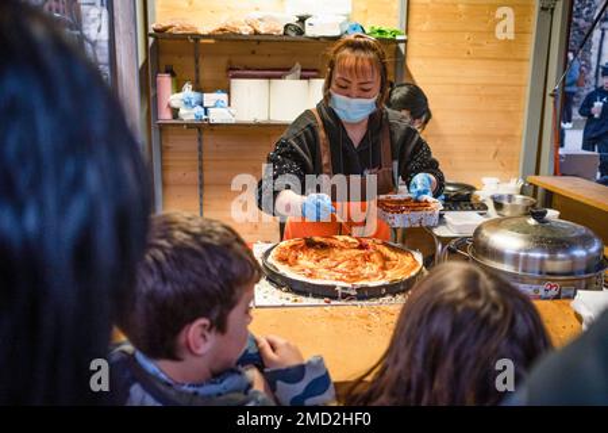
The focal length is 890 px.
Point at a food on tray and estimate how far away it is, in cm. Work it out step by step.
Location: (343, 260)
Edges: (269, 257), (420, 264)
Apparent span = sqrt((420 - 269)^2 + (264 - 257)^2) = 151 px
True span ≈ 45.3 cm
Distance from the camera = focal length * true span / apparent span = 890 * 45.3 / 151 = 267.0 cm
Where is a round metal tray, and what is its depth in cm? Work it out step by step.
Location: (337, 288)
Edges: (266, 278), (414, 283)
Apparent span = sqrt((414 - 266)^2 + (283 - 278)^2) = 148 px
True span ≈ 40.5 cm
Distance from the camera = focal length * true span / apparent span = 890 * 40.5 / 148 = 243.5 cm
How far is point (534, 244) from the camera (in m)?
2.399
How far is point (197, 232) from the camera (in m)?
1.794
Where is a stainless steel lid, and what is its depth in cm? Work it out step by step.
Location: (538, 245)
Edges: (473, 240), (603, 252)
Apparent span = sqrt((603 - 473)^2 + (252 - 240)^2) = 131 px
True span ≈ 35.6 cm
Distance from the camera = focal length * true span / apparent span = 890 * 35.6 / 131 = 241.9 cm
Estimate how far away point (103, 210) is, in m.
1.247
